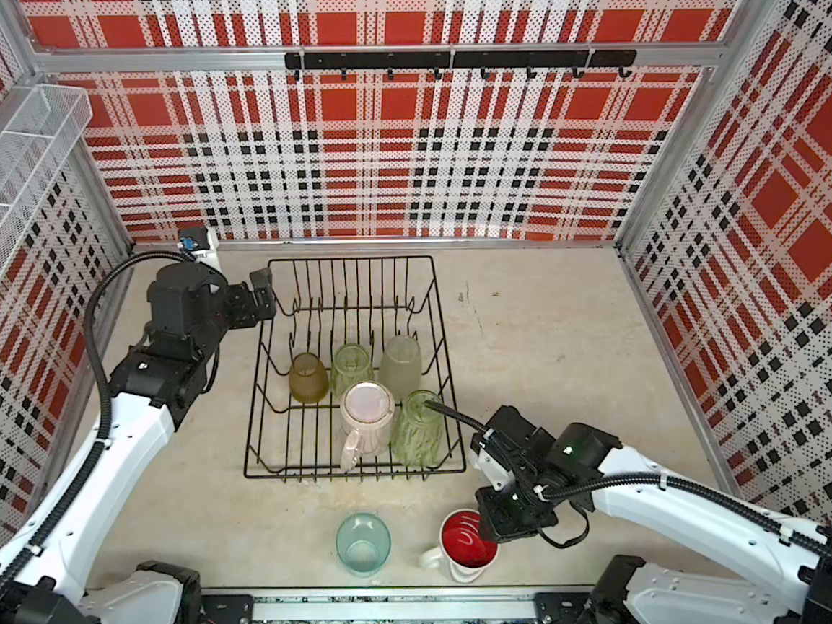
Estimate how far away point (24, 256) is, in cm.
91.7
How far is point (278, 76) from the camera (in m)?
0.961
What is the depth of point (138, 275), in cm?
118.0
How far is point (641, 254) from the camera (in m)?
1.221
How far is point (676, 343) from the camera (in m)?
1.091
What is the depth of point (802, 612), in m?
0.434
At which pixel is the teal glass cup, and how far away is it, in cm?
(363, 541), 81.6 cm
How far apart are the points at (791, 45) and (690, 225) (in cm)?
34.1
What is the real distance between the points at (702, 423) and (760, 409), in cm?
14.4
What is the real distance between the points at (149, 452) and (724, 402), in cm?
97.9
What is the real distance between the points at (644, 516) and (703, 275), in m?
0.671
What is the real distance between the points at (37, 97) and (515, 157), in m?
0.906
